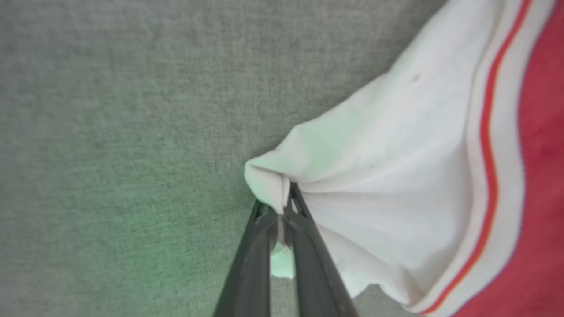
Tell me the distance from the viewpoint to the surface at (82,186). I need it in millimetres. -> I'd say 88 mm.
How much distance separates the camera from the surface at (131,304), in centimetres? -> Looks like 11.5 cm.
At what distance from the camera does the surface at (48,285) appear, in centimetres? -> Roughly 10.6 cm.
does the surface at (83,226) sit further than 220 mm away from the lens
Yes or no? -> no
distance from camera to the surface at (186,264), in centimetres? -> 10.5 cm or so.
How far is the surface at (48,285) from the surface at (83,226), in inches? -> Looks like 2.0 in.
